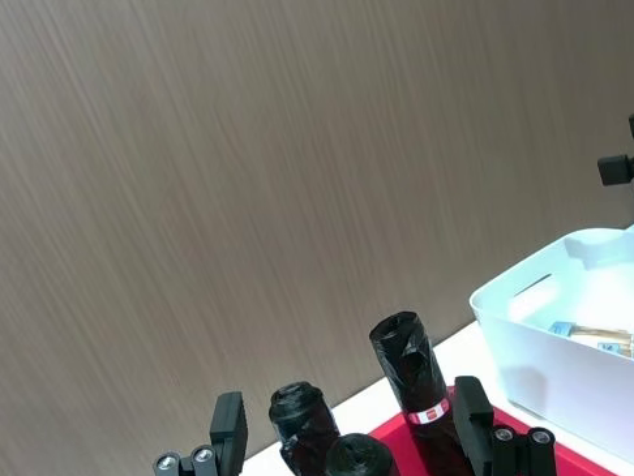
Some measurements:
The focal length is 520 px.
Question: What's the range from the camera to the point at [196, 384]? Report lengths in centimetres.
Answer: 54.1

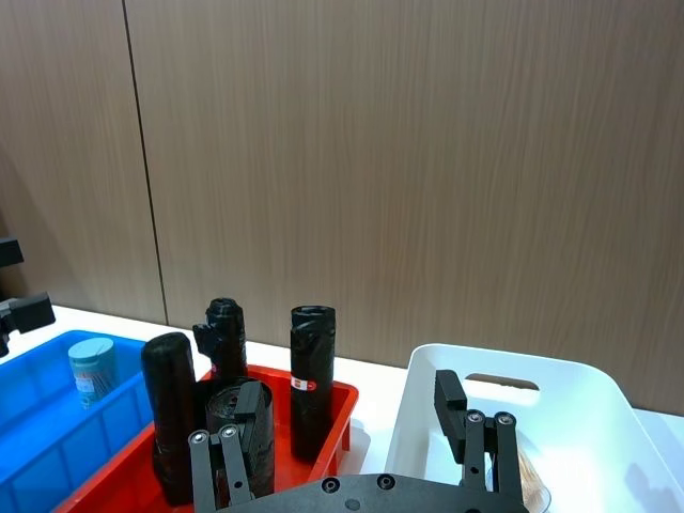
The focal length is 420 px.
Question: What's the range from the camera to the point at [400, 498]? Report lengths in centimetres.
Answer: 10.7

